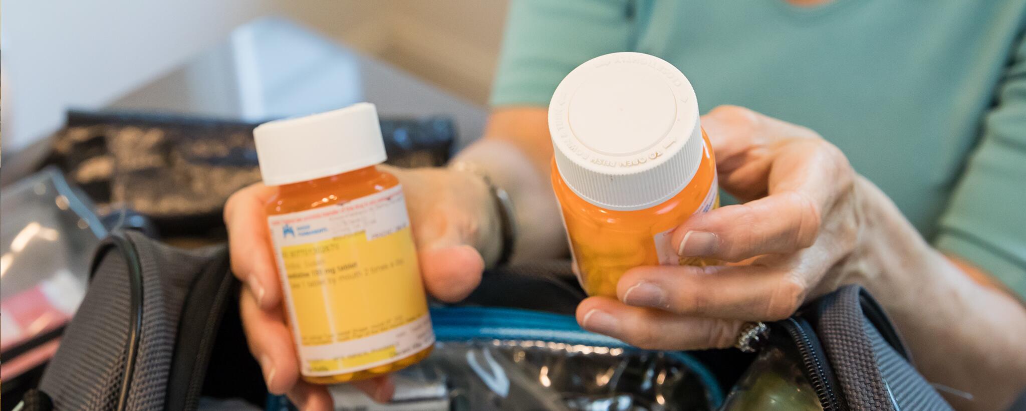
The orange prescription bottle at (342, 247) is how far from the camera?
The range from the camera to the orange prescription bottle at (342, 247) is 28.8 cm.
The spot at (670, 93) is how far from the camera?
The range from the camera to the spot at (670, 93) is 25.6 cm.
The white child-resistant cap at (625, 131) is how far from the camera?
The range from the camera to the white child-resistant cap at (625, 131) is 25.4 cm.
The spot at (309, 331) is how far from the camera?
The range from the camera to the spot at (309, 331) is 29.8 cm.
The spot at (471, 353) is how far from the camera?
The range from the camera to the spot at (471, 353) is 34.5 cm.
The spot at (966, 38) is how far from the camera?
The range from the camera to the spot at (966, 38) is 40.8 cm.
